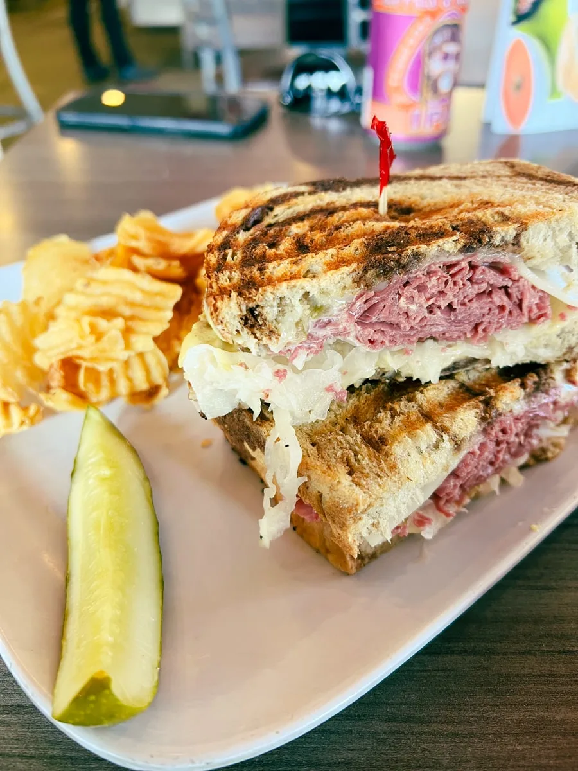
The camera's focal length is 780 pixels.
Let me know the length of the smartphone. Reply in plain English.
0.153 m or so.

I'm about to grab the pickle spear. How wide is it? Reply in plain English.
Maybe 0.028 m.

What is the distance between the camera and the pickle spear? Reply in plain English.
I'd say 0.231 m.

